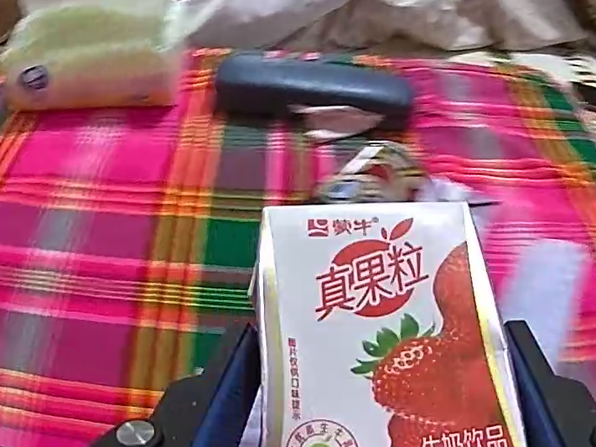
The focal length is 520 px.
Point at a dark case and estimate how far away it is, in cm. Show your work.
Pixel: (316, 96)
Edges: (214, 81), (412, 100)
Size in the image = sqrt((412 - 214)^2 + (100 - 81)^2) = 199 px
Real size: about 13.7 cm
Depth = focal length * real size / size in the image = 520 * 13.7 / 199 = 35.8 cm
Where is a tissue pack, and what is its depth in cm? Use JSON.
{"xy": [90, 49], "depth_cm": 30.2}
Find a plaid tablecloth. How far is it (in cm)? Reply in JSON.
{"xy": [90, 293], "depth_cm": 22.4}
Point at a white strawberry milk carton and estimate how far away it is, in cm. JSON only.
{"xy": [391, 361], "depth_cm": 9.5}
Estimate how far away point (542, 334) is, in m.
0.216
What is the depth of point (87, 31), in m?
0.303
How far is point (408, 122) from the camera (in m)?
0.359
